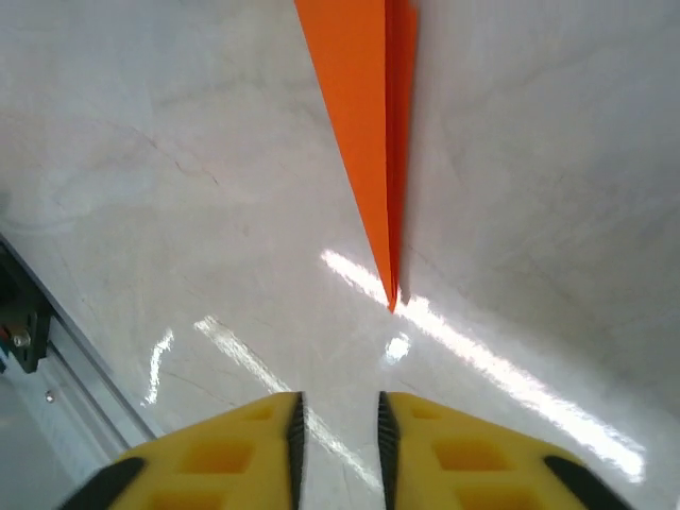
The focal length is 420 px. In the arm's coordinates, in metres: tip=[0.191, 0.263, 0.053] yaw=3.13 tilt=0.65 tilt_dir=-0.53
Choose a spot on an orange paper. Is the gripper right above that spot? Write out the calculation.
Orange paper: pixel (359, 39)
Going straight down, the gripper lands at: (433, 338)
Gap right in the image ≈ -0.021 m
Gap up in the image ≈ 0.095 m
Image right, in the arm's axes = (cos(yaw), sin(yaw)) = (cos(3.13), sin(3.13)) = (-1.000, 0.012)
Image up, in the arm's axes = (-sin(yaw), cos(yaw)) = (-0.012, -1.000)
Move = gap right * image right + gap up * image up = -0.021 * (-1.000, 0.012) + 0.095 * (-0.012, -1.000) = (0.020, -0.095) m
New position = tip + move = (0.191, 0.263) + (0.020, -0.095) = (0.211, 0.168) m
Distance to move = sqrt(0.020^2 + (-0.095)^2) = 0.097 m
Lined up (within 0.02 m)? 0.097 >= 0.02, so no
